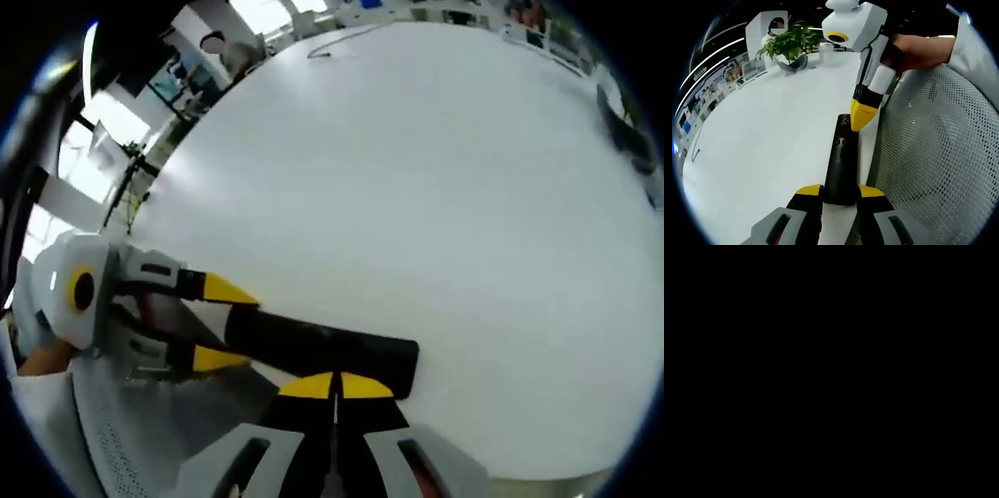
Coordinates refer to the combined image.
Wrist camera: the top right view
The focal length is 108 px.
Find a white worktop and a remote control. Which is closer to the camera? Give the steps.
White worktop: pixel (764, 138), depth ≈ 18.4 cm
Remote control: pixel (841, 163), depth ≈ 13.1 cm
Compare the depths: 13.1 < 18.4
Closer: remote control
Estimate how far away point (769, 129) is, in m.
0.200
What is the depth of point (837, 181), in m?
0.116
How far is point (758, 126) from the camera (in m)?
0.207
